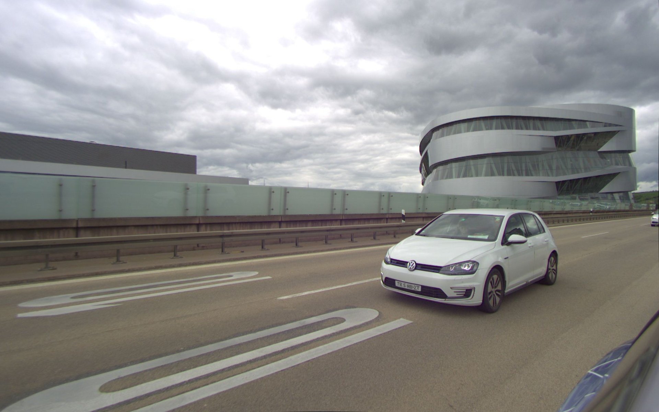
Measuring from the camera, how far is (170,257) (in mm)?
8916

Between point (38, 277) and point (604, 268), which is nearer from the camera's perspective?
point (38, 277)

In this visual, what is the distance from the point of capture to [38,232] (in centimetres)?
802

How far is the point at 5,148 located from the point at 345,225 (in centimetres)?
6434

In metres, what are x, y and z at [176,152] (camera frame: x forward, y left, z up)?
(71.54, 31.16, 9.95)

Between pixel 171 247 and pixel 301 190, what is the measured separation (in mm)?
4986

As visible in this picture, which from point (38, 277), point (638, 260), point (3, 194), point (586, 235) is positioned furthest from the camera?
point (586, 235)

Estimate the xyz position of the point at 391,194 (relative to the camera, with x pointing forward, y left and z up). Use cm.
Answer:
(1638, -319, 33)

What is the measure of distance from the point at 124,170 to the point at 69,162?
393 inches

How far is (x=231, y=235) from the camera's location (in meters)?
9.76

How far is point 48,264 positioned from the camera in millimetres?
7710

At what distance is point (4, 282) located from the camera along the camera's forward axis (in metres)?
6.30

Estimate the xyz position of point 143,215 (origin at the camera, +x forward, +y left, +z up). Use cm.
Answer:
(952, 507, -35)

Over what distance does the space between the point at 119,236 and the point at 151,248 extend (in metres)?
1.74

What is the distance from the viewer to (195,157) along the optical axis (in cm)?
7455

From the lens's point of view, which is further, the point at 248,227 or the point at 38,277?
the point at 248,227

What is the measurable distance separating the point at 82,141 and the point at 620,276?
72.4 metres

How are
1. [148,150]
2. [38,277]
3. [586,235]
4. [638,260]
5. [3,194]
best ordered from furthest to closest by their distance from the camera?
[148,150] → [586,235] → [638,260] → [3,194] → [38,277]

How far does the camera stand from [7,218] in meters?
7.71

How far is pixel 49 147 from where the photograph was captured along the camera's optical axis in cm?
5624

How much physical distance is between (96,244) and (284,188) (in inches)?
243

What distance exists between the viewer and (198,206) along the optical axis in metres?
10.5
